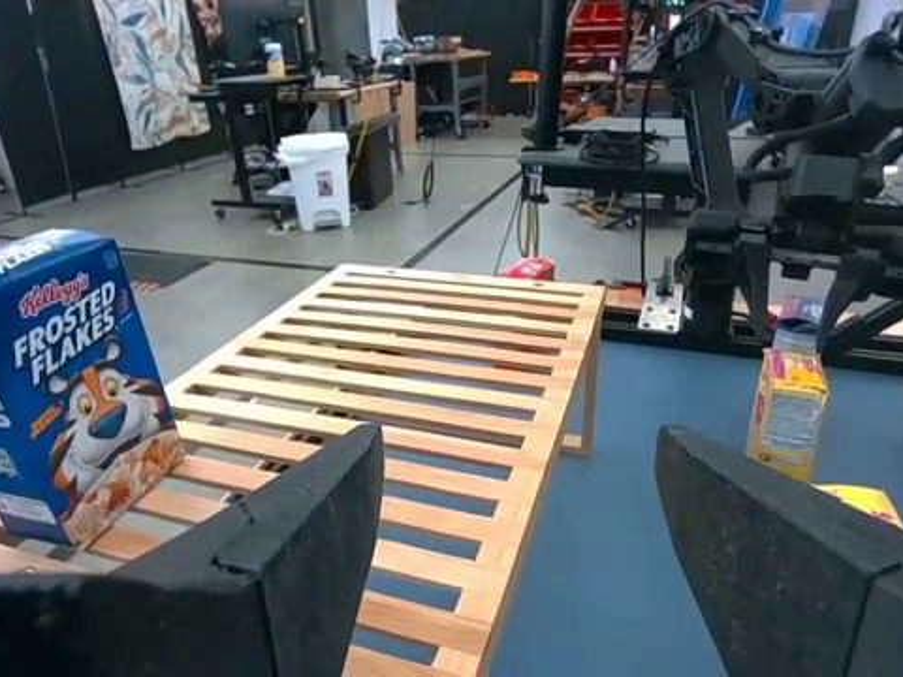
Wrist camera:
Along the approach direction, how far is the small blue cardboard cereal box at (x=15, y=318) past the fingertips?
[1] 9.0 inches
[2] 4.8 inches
2
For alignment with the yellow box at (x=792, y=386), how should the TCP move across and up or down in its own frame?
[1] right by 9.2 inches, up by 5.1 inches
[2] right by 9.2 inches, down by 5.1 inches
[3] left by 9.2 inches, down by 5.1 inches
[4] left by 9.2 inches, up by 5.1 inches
2
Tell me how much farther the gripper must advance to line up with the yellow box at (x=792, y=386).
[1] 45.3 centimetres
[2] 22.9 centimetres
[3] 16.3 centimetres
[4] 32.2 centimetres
4
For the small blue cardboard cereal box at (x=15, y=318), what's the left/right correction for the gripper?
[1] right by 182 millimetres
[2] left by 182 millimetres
2
